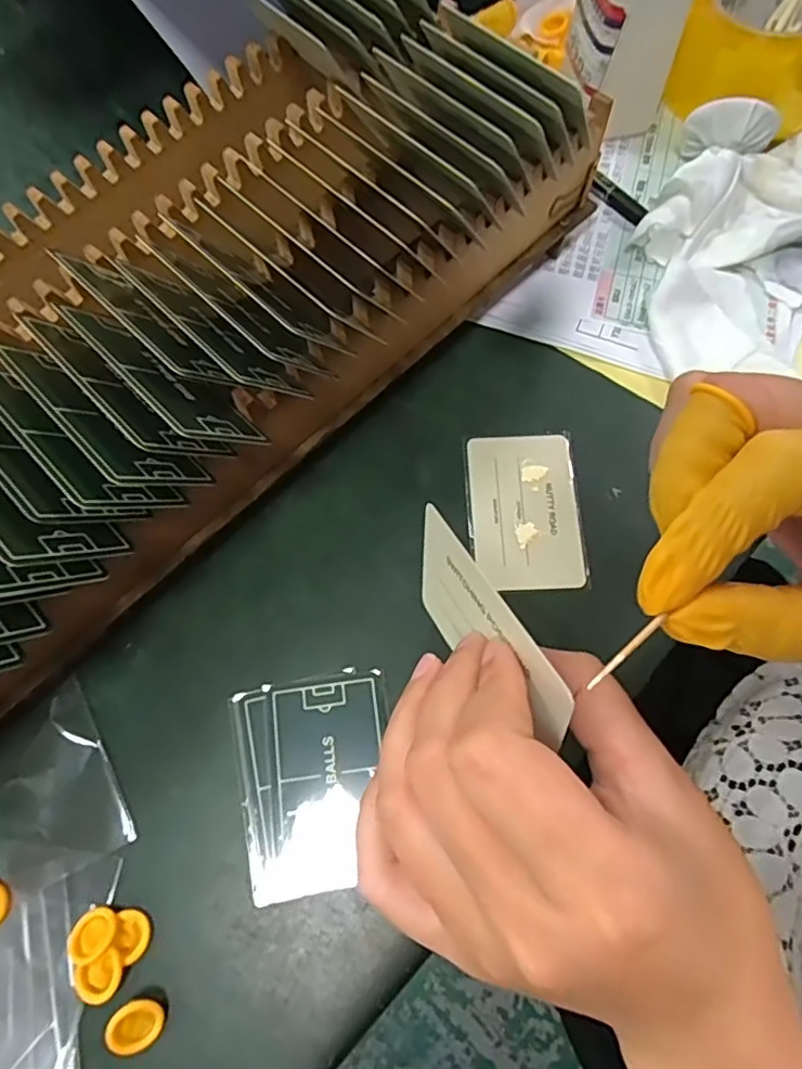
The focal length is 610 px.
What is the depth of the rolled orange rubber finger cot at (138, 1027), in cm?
24.4
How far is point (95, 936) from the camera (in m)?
0.253
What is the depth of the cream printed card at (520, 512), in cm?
31.9
